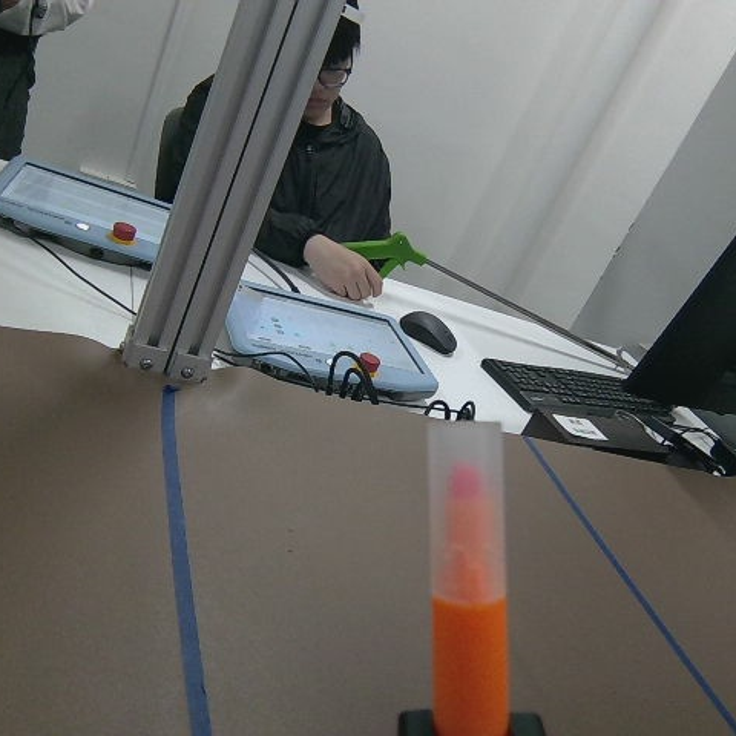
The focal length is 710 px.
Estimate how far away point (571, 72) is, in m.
2.552
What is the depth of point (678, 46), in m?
2.265
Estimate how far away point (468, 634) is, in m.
0.140
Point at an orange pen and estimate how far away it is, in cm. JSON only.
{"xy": [466, 451], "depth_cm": 14.2}
